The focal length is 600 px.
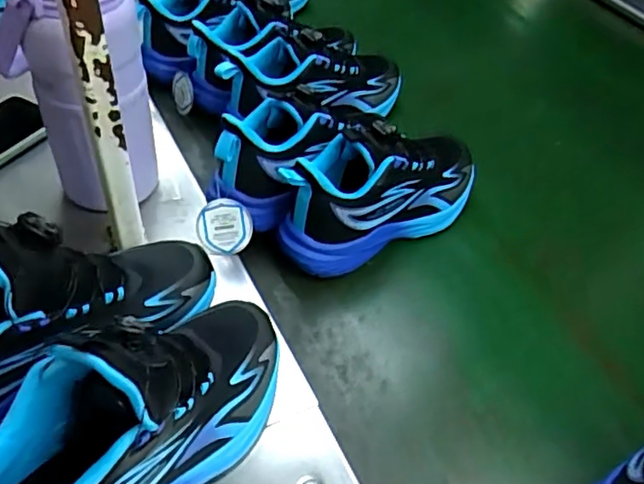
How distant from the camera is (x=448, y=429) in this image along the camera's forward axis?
456mm

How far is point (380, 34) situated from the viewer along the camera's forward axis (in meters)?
0.963

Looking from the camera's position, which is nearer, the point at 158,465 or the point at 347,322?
the point at 158,465

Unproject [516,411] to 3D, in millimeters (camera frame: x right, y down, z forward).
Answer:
(153, 133, 475)

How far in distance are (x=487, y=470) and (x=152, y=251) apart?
30.1cm

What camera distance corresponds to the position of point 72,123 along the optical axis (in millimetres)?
487

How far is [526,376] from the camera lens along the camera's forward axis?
497 millimetres

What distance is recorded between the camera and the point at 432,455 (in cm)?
44.1

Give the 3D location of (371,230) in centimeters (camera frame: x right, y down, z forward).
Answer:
(4.5, -1.0, 54.2)

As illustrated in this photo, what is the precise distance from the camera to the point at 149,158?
1.844ft

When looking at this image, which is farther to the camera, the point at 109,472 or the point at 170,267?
the point at 170,267

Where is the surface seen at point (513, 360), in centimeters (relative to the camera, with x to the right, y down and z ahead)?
(16.0, 9.9, 50.6)

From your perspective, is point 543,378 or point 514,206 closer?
point 543,378

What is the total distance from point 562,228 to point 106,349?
1.539 ft

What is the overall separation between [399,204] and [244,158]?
0.144 meters

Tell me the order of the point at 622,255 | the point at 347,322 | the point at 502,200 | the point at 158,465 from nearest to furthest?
the point at 158,465 → the point at 347,322 → the point at 622,255 → the point at 502,200

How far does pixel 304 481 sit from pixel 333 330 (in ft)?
0.454

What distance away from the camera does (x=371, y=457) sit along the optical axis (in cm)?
43.9

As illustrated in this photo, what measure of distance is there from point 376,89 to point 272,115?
0.199 meters

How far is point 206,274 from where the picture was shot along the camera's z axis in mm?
466

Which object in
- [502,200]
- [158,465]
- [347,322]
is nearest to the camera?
[158,465]

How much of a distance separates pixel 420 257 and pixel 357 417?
0.593 feet

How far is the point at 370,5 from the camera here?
955 millimetres
